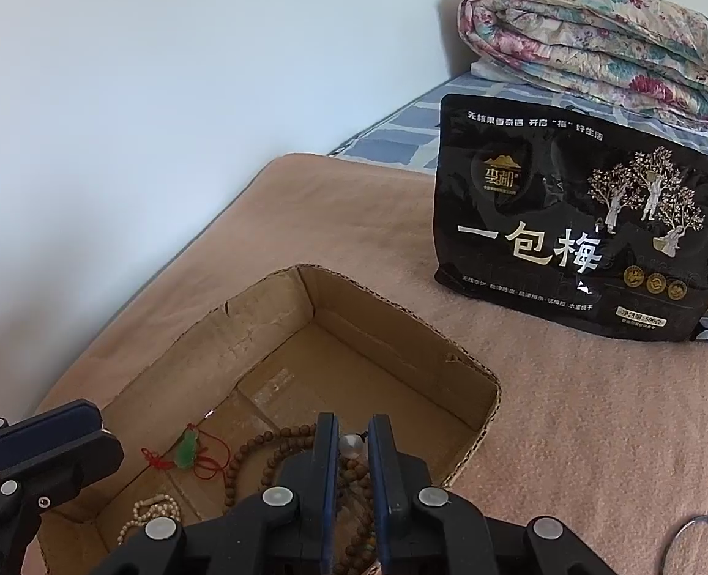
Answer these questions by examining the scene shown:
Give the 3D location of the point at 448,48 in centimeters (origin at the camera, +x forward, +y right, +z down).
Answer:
(83.1, 24.8, -64.1)

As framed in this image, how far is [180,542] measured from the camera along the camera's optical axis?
58mm

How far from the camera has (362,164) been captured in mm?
472

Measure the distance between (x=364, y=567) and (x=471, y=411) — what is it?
107mm

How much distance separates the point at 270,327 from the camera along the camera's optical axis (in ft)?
0.880

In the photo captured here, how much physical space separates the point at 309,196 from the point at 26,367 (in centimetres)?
38.3

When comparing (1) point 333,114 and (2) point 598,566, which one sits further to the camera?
(1) point 333,114

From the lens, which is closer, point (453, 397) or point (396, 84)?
point (453, 397)

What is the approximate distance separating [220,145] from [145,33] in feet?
0.585

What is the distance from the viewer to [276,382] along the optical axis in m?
0.256

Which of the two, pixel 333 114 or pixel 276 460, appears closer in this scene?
pixel 276 460

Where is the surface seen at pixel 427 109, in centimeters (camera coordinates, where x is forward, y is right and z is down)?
(69.1, 14.7, -36.1)

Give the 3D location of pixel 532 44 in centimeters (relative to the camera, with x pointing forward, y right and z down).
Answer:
(68.7, 42.2, -59.1)

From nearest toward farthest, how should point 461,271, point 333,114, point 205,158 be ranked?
point 461,271
point 205,158
point 333,114

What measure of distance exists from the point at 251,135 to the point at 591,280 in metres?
0.430

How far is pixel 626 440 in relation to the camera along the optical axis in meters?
0.185

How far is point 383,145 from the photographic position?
56.8cm

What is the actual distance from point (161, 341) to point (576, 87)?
3.213ft

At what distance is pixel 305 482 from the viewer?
0.270ft

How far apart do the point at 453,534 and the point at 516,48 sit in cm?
97.7

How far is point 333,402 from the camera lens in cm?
23.9

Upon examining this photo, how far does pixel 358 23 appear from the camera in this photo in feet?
1.797

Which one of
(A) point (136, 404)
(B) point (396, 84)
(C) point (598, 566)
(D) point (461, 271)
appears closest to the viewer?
(C) point (598, 566)
